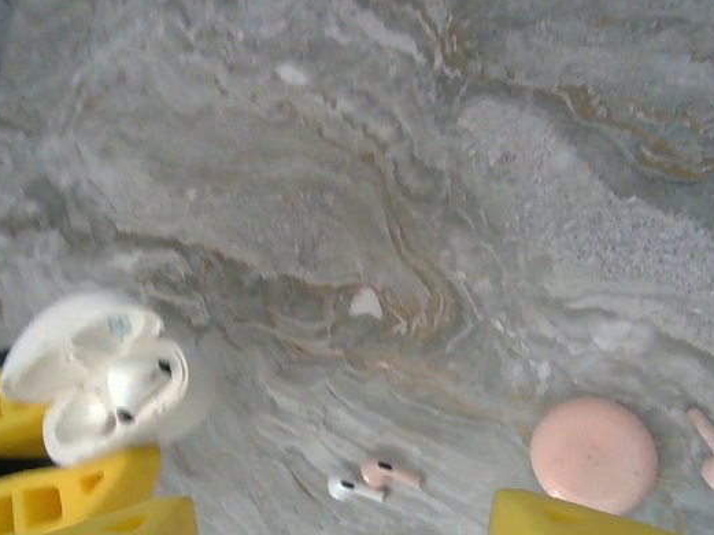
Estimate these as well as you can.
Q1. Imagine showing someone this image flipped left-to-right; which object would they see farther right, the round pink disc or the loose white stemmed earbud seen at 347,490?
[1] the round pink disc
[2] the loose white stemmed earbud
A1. 2

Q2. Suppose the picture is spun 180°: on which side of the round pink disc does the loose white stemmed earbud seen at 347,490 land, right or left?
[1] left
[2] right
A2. 2

